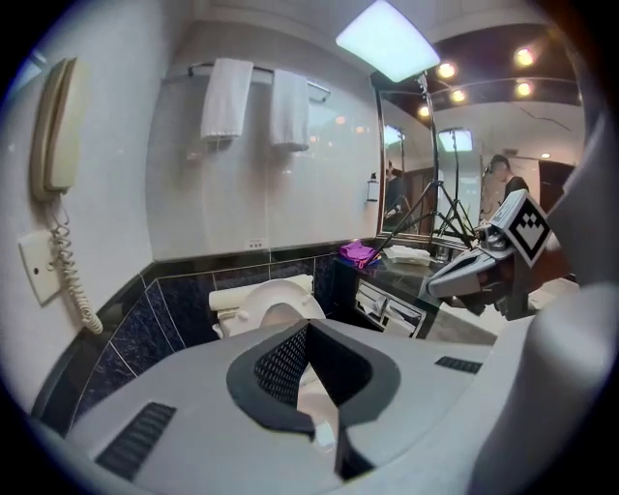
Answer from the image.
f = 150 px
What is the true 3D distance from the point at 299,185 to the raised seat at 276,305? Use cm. As the crow flies, the point at 299,185 to the raised seat at 276,305 is 48.7 centimeters.
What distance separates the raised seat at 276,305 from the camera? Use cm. The raised seat at 276,305 appears at a camera distance of 43.3 centimeters.
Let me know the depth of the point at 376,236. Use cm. Relative to the camera, the point at 376,236 sits at a depth of 92.8 centimeters.
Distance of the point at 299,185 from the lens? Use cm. Seen from the camera, the point at 299,185 lies at a depth of 60.4 centimeters.
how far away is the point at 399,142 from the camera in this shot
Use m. The camera is separated from the point at 399,142 by 0.936 meters.
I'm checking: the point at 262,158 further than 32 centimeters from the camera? yes
